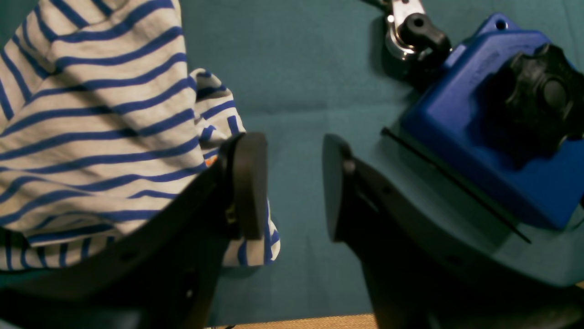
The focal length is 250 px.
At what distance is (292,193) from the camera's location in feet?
0.640

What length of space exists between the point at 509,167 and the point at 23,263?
344mm

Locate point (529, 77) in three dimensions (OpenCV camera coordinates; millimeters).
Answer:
(136, -50, 142)

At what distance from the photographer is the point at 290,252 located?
0.644 feet

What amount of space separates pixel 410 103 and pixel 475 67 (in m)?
0.047

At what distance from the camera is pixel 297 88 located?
0.193m

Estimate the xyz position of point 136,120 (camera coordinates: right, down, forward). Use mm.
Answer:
(-96, -27, 154)

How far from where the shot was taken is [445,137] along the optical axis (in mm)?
162

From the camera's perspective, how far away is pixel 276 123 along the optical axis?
0.634ft

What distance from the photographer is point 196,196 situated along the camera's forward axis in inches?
3.00

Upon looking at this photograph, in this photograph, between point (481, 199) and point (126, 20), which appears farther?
point (481, 199)

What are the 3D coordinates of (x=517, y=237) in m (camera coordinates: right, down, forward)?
(0.187, 0.060, 0.206)

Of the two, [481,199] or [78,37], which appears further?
[481,199]

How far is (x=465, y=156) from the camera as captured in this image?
0.543 ft

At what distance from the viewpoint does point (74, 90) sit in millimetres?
153

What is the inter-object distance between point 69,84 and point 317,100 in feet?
0.533

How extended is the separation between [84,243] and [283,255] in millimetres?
144

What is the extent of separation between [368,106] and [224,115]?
4.37 inches

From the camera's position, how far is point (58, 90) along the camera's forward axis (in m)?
0.153

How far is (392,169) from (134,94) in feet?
0.620

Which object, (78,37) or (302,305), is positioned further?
(302,305)
